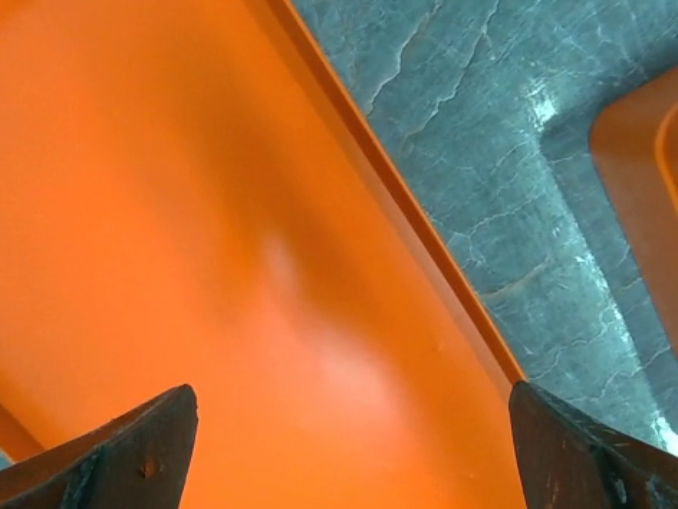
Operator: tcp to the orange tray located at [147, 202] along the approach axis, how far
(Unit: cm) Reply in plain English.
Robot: 9.6 centimeters forward.
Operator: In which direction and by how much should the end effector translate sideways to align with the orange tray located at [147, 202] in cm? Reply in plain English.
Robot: Something like 8.0 centimeters to the left.
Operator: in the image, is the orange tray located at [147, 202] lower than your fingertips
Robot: No.
